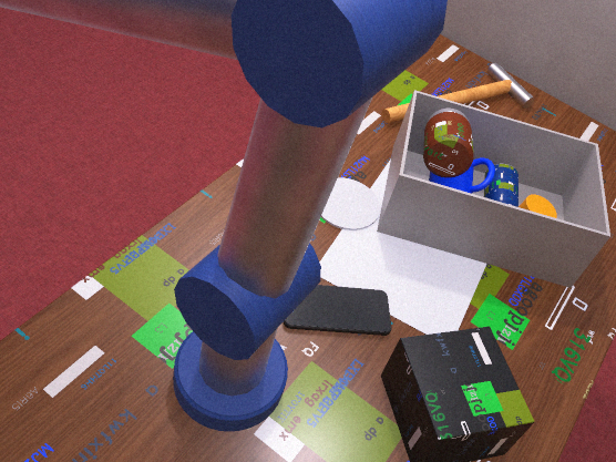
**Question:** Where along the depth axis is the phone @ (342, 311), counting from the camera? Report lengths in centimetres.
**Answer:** 91.2 centimetres

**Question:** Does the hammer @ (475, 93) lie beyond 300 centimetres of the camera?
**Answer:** no

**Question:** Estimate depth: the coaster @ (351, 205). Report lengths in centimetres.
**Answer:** 104.5 centimetres

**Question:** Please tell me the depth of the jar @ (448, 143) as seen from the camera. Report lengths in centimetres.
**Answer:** 97.1 centimetres

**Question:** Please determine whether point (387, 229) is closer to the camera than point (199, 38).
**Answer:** no

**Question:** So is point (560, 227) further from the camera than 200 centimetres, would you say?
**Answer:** no

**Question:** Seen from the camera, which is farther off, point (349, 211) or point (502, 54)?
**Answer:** point (502, 54)

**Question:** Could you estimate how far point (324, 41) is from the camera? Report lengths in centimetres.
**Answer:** 39.4 centimetres

